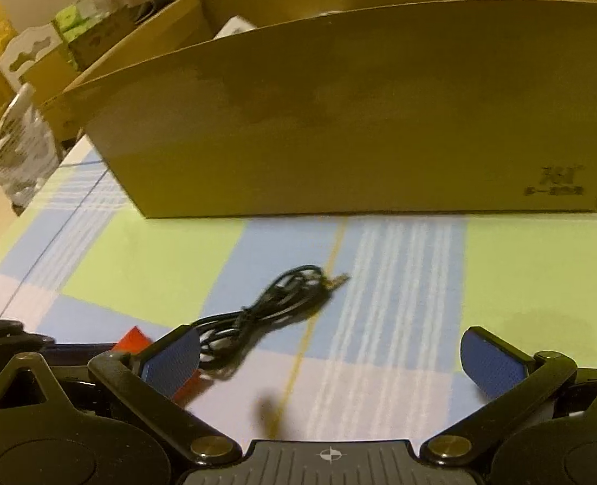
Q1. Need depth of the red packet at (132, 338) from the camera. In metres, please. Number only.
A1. 0.200

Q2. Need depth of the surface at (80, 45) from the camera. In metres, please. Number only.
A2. 0.998

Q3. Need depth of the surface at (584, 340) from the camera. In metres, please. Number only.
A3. 0.155

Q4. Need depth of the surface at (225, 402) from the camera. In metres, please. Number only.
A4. 0.194

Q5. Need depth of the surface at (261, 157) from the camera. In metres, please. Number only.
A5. 0.239

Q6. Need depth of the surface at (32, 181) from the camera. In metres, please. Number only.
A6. 1.002

